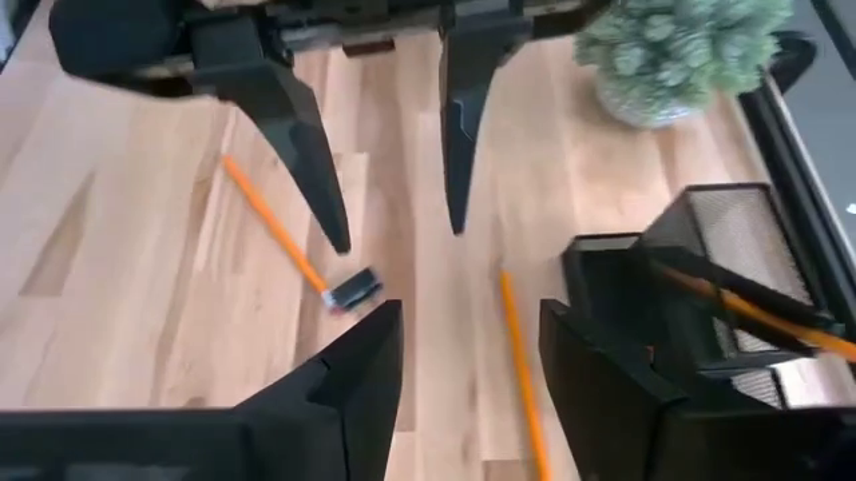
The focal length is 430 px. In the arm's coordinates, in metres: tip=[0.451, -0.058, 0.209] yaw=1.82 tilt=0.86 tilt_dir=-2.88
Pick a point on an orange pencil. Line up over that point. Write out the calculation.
Orange pencil: at (749, 310)
Going straight down, the gripper lands at: (452, 417)
Gap right in the image ≈ 0.160 m
Gap up in the image ≈ 0.045 m
Image right, in the arm's axes = (cos(yaw), sin(yaw)) = (cos(1.82), sin(1.82)) = (-0.247, 0.969)
Image up, in the arm's axes = (-sin(yaw), cos(yaw)) = (-0.969, -0.247)
Move = gap right × image right + gap up × image up = 0.160 × (-0.247, 0.969) + 0.045 × (-0.969, -0.247) = (-0.083, 0.144) m
New position = tip + move = (0.451, -0.058) + (-0.083, 0.144) = (0.368, 0.086) m
Length of the move = √((-0.083)² + 0.144²) = 0.166 m
Lined up to begin with (within 0.02 m)? 0.166 ≥ 0.02, so no
